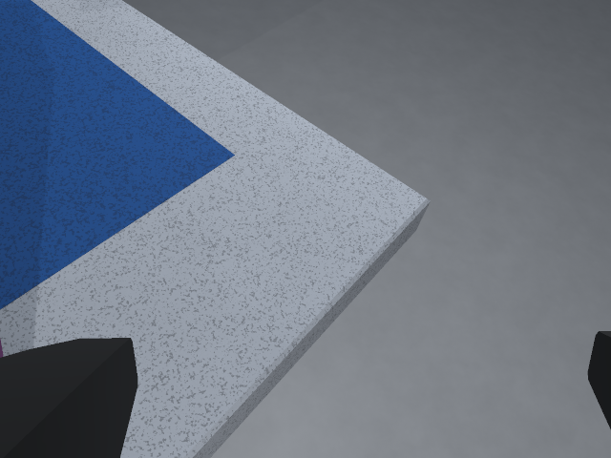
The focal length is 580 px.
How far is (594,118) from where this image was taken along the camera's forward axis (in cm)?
156.2

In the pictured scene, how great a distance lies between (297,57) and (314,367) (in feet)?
2.892

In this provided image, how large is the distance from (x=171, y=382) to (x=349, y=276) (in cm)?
9.2

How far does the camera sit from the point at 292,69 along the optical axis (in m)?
1.498

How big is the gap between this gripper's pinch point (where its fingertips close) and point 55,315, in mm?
174

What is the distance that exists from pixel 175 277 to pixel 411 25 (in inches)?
64.44

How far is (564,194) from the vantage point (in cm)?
135.9

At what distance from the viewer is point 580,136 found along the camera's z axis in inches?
59.19

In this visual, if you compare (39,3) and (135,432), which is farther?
(39,3)

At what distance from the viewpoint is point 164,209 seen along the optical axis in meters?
0.273

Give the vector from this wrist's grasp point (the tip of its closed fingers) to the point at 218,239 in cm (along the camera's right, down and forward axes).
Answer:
(-5.0, -1.7, 16.9)

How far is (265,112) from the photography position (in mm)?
326

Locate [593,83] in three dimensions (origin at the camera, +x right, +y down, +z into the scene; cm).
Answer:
(83.5, -42.2, 166.8)

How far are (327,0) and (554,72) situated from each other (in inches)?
27.50

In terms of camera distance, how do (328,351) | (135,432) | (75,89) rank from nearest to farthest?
(135,432), (75,89), (328,351)

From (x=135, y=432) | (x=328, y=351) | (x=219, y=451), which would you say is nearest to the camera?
(x=135, y=432)

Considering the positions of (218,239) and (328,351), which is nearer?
(218,239)

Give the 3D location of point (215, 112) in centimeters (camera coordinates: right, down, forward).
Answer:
(-5.0, -6.5, 32.0)

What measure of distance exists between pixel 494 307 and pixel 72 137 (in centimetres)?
98.7

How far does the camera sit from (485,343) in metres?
1.074

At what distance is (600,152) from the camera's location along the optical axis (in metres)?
1.477

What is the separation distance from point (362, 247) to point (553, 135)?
54.51 inches

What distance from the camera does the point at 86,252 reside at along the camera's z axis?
252 millimetres

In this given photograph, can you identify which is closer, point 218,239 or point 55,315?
point 55,315

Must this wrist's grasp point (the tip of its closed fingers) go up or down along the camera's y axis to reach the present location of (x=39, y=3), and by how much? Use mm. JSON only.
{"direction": "up", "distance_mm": 162}

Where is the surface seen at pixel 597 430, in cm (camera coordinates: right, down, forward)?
(50.6, 35.1, 99.8)
